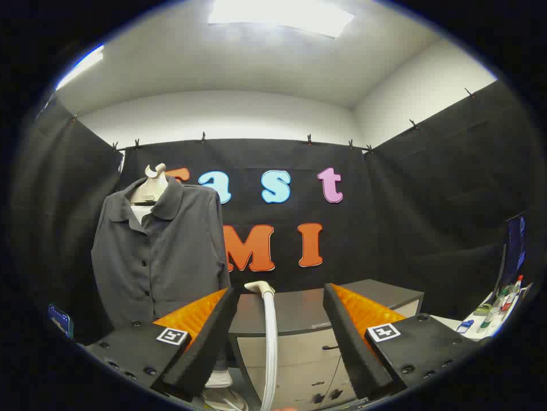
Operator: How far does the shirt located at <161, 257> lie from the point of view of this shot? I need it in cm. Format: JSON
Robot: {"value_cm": 42}
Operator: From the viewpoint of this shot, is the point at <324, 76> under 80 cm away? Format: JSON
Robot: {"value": false}
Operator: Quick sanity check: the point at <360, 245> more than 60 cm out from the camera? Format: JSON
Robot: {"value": true}
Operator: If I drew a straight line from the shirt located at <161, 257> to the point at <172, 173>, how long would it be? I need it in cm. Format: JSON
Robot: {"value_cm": 101}
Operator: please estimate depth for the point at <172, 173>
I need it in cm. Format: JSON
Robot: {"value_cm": 122}
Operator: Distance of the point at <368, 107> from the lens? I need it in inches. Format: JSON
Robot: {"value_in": 75}
